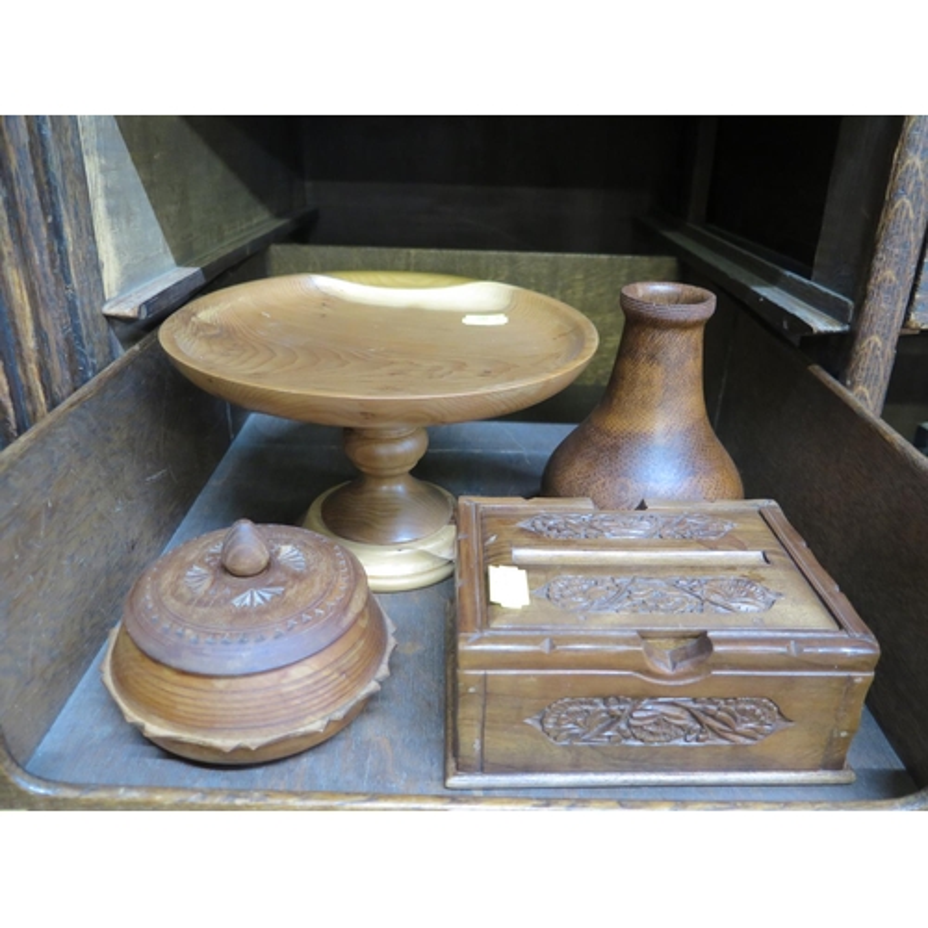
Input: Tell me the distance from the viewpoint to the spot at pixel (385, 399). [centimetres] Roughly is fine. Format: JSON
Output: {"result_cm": 59}
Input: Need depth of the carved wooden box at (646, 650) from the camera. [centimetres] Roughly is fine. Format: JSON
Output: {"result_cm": 54}
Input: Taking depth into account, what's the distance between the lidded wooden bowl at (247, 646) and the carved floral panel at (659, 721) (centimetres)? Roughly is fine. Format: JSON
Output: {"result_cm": 20}
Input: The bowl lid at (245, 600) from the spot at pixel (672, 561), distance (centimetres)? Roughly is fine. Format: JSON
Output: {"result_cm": 21}
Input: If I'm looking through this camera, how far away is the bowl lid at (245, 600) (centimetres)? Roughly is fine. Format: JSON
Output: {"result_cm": 55}
